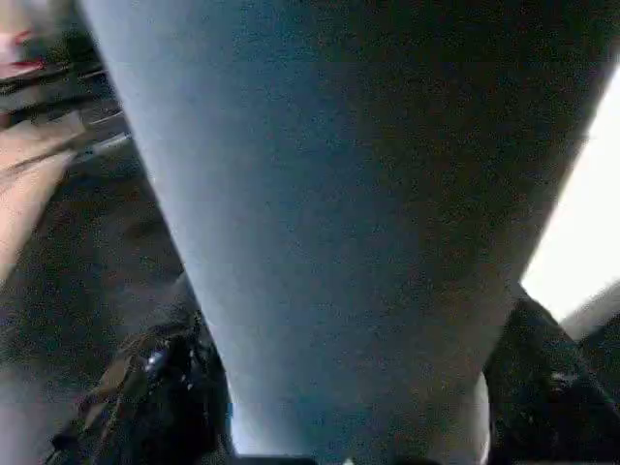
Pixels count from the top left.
estimated depth of pixel column 573, row 245 (mm)	204
